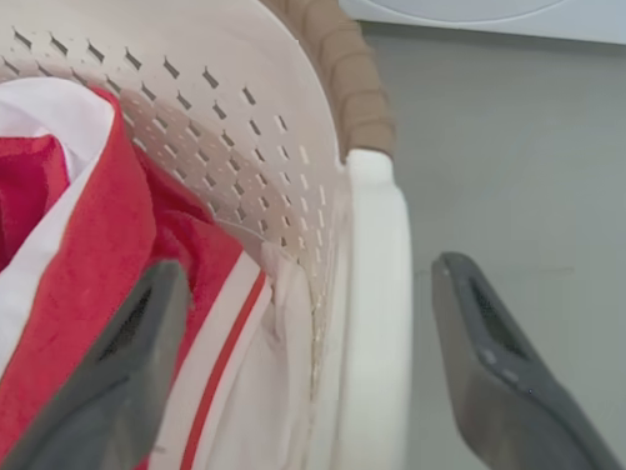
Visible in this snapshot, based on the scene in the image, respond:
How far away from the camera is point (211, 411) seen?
0.678ft

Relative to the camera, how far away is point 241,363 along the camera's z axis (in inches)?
8.30

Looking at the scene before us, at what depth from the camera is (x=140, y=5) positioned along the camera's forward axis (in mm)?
159

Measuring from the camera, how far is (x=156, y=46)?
0.557ft

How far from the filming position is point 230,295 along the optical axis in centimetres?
20.4

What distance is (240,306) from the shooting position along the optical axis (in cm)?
20.4

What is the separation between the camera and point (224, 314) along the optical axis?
0.20 metres
